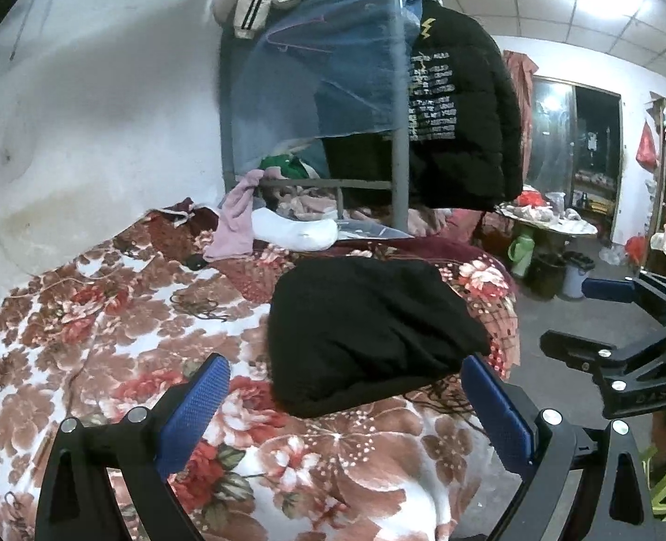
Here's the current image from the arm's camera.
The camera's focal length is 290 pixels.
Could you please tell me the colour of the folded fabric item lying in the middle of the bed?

Black

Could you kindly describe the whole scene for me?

A bed with a floral cover fills the foreground, with a dark folded fabric item on it and gripper jaws reaching in from the edges. Behind it stands a metal bunk frame draped with cloth, with a puffy jacket hanging beside it. On the right, the room continues to a cluttered table, some containers on the floor and a doorway.

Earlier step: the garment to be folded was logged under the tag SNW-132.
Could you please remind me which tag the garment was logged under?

The garment was logged under the tag SNW-132.

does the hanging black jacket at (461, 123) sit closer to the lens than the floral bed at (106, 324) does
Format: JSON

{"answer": false}

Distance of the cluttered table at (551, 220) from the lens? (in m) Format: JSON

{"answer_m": 1.705}

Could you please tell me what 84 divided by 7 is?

84 divided by 7 is 12.

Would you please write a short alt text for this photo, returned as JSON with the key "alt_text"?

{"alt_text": "Gripper jaws in front of a floral bed with a folded dark cloth item, with a metal bunk frame and a hanging jacket behind."}

